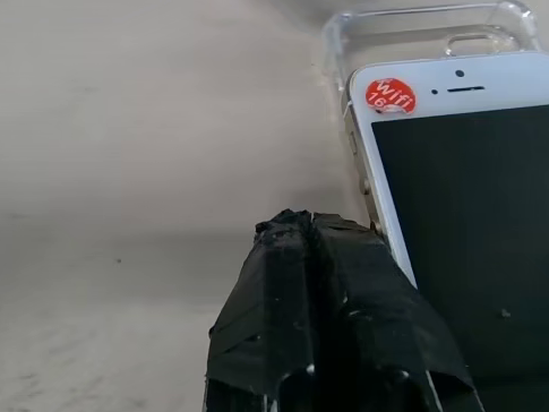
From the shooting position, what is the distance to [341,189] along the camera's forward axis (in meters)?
0.105

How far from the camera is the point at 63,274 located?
9.0 centimetres

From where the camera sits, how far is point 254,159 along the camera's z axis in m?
0.105

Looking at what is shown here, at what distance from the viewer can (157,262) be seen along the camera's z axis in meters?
0.093

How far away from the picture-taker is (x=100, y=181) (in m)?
0.099

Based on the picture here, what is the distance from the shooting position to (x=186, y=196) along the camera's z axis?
3.90 inches

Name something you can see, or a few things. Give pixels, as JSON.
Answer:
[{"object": "phone", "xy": [492, 229]}]

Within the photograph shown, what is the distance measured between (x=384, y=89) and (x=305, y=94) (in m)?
0.021

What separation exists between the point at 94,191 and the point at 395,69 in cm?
7.4

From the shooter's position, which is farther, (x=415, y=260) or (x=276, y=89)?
(x=276, y=89)

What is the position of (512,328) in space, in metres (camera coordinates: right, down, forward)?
(0.043, 0.022, 0.081)

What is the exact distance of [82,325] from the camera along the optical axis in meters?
0.087

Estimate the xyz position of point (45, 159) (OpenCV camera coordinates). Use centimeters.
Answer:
(-5.3, -1.1, 10.1)

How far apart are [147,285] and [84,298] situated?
0.013 m

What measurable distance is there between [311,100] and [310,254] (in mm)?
48

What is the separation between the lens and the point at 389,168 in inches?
3.64
